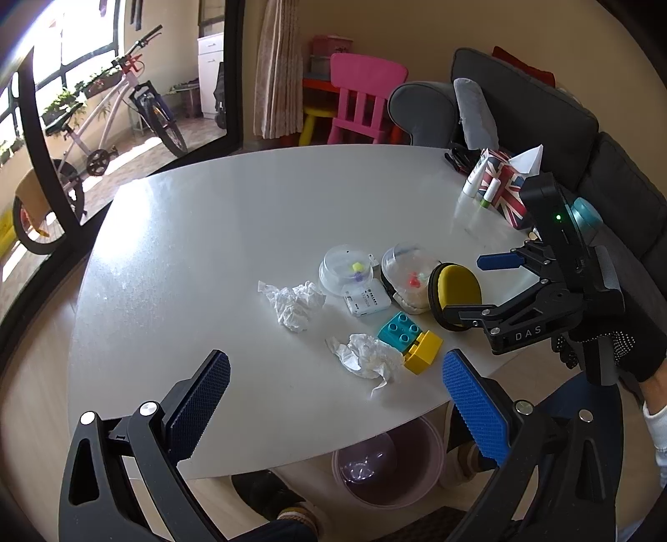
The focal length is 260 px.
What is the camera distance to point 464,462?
44.3 cm

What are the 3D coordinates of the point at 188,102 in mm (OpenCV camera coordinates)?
(-1378, -1675, 1636)

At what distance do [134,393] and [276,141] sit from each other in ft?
5.040

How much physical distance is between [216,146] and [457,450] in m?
1.746

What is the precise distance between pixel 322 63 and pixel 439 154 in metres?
1.176

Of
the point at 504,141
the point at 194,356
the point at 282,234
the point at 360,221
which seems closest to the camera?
the point at 194,356

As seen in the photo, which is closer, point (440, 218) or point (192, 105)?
point (440, 218)

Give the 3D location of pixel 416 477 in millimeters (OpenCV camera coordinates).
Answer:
(166, 404, 399)

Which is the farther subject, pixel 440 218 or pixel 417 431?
pixel 417 431

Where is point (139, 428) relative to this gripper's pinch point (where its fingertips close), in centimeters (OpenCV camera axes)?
(-6.1, 1.1, -7.8)

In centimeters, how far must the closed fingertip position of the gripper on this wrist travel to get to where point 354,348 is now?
8.7

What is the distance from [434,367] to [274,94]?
138.0 cm

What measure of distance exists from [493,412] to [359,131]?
1.297 meters

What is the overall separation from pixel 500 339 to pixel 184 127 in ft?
8.168

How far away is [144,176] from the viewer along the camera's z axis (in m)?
1.137

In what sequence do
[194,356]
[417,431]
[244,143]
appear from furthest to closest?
[244,143], [417,431], [194,356]

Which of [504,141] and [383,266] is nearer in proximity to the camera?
[383,266]

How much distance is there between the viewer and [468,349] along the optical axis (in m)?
0.258

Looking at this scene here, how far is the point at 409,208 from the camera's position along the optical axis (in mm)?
402

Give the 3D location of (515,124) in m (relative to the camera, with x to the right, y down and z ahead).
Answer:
(0.801, -0.711, 0.774)

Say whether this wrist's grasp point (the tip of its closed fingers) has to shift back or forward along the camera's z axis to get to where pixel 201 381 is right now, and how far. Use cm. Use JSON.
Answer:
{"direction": "back", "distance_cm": 4.7}

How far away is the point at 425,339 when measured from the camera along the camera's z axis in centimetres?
22.6

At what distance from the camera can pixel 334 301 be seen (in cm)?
27.9

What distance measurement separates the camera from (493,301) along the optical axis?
30.5 centimetres

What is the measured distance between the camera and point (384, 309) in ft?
0.902

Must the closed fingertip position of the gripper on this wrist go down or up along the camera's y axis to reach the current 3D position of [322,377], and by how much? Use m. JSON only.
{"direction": "down", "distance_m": 0.053}

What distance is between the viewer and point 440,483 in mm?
487
